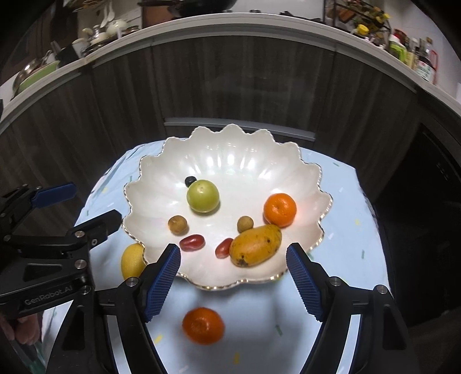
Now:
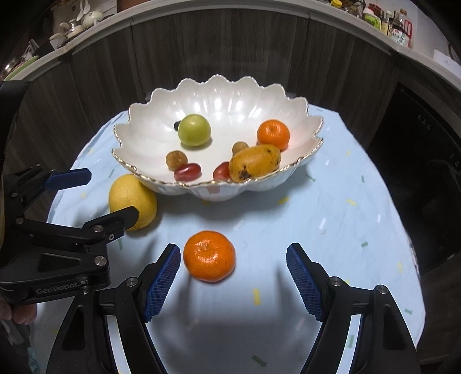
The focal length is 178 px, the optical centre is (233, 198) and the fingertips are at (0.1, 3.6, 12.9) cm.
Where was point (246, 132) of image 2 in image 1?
[255, 197]
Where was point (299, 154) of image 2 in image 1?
[302, 238]
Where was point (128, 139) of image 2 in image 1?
[138, 199]
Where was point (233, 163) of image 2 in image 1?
[233, 250]
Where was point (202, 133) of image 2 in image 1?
[209, 202]
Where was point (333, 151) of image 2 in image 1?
[341, 219]
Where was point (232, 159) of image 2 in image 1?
[234, 242]
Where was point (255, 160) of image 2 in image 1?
[254, 250]
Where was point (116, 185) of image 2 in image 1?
[127, 256]
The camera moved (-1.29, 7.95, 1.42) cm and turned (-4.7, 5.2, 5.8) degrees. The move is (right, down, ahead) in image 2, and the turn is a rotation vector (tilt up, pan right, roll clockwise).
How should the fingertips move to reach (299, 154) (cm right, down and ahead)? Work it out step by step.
In image 1: (302, 238)
Lens distortion: too large to triangulate
Estimated depth ≈ 19.7 cm
Right of the camera ≈ 7.9 cm
Down from the camera ≈ -5.3 cm
Offset = (right, down, depth) − fingertips = (7.9, -5.3, 19.7) − (0.1, 3.6, 12.9) = (7.8, -8.9, 6.8) cm
Between the fingers? no
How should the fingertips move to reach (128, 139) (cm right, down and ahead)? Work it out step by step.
In image 1: (138, 199)
Lens distortion: too large to triangulate
Estimated depth ≈ 20.1 cm
Right of the camera ≈ -14.3 cm
Down from the camera ≈ -8.0 cm
Offset = (right, down, depth) − fingertips = (-14.3, -8.0, 20.1) − (0.1, 3.6, 12.9) = (-14.4, -11.6, 7.2) cm
Between the fingers? no
